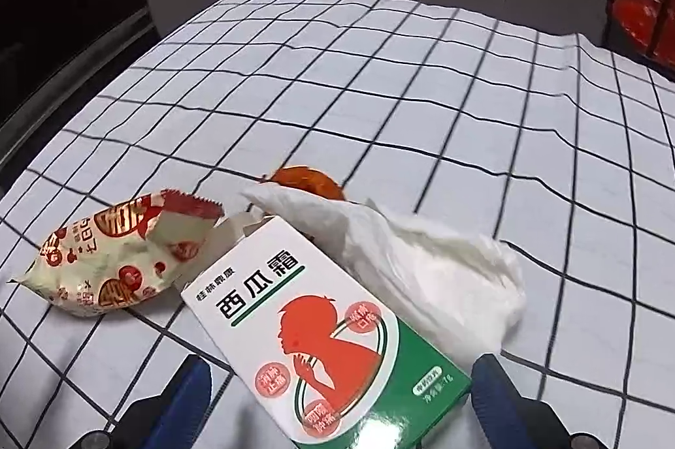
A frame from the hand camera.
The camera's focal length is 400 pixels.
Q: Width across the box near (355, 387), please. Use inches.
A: 1.9 in
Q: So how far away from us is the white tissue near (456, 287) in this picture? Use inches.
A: 5.3 in
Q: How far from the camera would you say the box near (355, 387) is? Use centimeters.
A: 11.1 cm
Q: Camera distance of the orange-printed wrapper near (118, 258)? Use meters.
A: 0.149 m
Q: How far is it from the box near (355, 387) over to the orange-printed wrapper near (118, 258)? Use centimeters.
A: 11.1 cm
